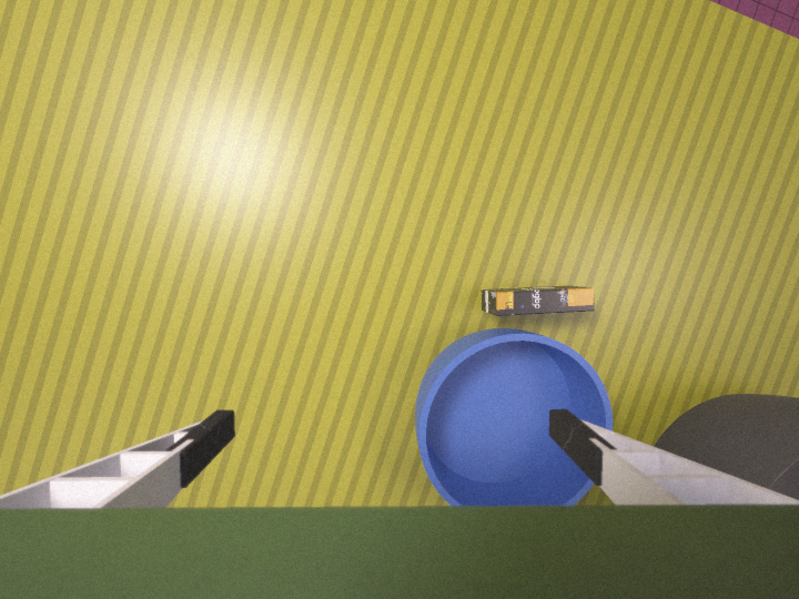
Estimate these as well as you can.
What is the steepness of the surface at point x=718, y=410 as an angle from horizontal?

Approximately 79 deg.

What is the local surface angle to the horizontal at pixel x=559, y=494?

Approximately 89 deg.

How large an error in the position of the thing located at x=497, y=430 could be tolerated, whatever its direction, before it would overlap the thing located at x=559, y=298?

Approximately 1.0 cm.

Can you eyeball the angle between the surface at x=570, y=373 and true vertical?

Approximately 5 deg.

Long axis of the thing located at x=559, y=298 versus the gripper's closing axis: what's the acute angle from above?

Approximately 3 deg.

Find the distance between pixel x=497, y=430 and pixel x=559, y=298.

Approximately 11.3 cm.

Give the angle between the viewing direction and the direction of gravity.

Approximately 6 deg.

